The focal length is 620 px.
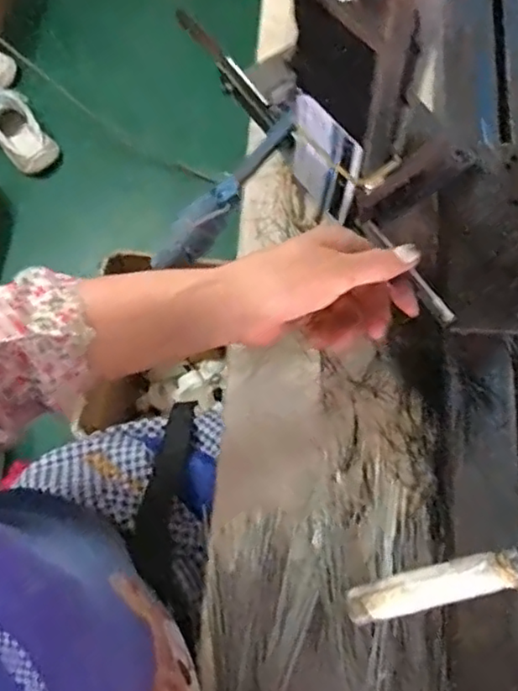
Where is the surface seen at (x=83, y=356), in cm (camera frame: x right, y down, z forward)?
(-9.8, 0.5, 36.5)

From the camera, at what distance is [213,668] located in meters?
0.409

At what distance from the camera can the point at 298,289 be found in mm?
367

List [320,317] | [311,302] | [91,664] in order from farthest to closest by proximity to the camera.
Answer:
[320,317] > [311,302] > [91,664]

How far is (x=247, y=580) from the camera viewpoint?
0.424 meters

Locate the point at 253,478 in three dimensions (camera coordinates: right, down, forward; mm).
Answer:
(-2, 94, 450)

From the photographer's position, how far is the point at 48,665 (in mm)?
219

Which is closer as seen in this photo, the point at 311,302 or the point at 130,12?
the point at 311,302

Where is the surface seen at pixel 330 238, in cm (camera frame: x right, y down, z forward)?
(4.6, -6.7, 37.6)

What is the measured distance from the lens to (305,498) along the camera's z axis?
440 mm

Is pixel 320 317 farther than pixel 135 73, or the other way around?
pixel 135 73

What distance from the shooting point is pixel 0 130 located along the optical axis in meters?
1.270

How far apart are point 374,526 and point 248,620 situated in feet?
0.331

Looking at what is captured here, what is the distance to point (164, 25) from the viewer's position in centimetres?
137.7

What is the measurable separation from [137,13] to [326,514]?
51.96 inches

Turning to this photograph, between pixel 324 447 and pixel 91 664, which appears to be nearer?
pixel 91 664

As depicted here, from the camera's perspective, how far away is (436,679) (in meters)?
0.390

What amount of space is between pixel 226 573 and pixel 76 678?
8.01 inches

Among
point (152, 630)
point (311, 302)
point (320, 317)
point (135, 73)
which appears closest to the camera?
point (152, 630)

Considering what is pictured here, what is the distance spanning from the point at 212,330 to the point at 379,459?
0.164 meters

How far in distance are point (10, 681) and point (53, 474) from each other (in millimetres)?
333

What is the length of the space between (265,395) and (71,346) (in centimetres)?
15.8

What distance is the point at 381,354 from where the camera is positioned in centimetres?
46.3
